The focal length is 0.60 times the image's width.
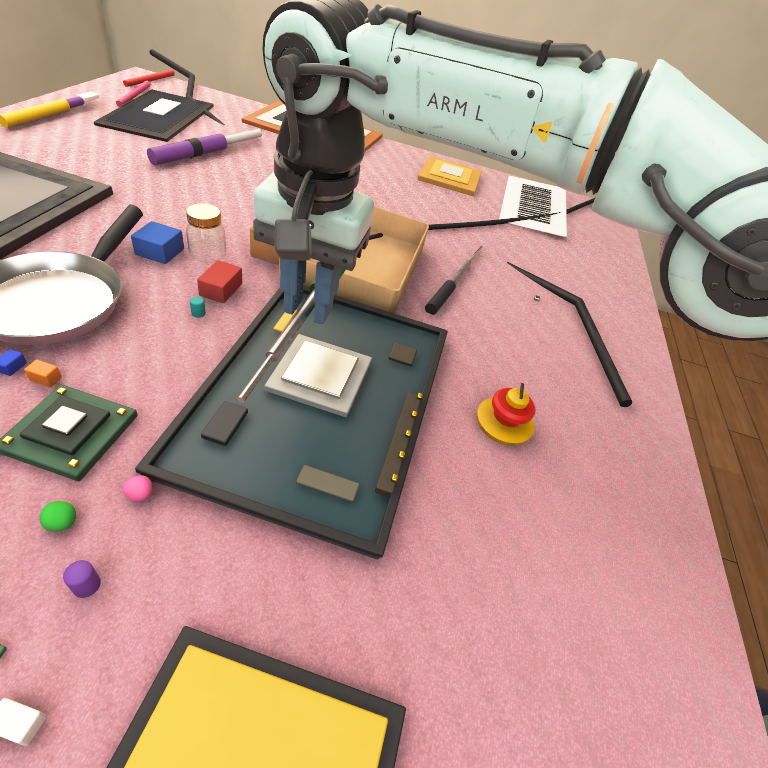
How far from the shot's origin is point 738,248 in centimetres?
24.3

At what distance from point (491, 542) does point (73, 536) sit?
14.96 inches

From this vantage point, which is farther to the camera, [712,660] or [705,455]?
[705,455]

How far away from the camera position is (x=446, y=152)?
7.022 feet

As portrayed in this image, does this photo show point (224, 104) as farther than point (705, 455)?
No

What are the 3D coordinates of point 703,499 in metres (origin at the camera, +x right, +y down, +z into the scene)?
(0.376, 0.136, 0.557)

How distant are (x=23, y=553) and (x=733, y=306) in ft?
1.761

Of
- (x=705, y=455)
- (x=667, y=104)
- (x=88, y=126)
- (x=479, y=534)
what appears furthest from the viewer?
(x=705, y=455)

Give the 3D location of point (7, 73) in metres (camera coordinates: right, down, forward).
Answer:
(-1.442, -1.189, 1.815)

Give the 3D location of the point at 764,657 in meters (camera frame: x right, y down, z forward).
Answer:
(0.992, 0.713, 1.235)

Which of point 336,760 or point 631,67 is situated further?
point 336,760

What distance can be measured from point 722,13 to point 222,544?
2249 millimetres

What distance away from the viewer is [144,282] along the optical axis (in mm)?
652

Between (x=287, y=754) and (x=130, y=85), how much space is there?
53.93 inches

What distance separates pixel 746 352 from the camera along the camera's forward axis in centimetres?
223.7

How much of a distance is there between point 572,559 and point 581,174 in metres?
0.366

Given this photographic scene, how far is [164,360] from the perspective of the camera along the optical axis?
0.561 meters

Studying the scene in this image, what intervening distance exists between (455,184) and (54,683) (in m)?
1.033

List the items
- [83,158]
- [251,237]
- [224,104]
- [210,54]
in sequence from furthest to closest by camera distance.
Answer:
[210,54] > [224,104] > [83,158] > [251,237]

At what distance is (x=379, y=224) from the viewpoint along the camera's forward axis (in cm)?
82.9

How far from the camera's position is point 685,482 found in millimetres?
571

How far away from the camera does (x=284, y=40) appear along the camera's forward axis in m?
0.299

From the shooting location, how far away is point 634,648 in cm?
42.4
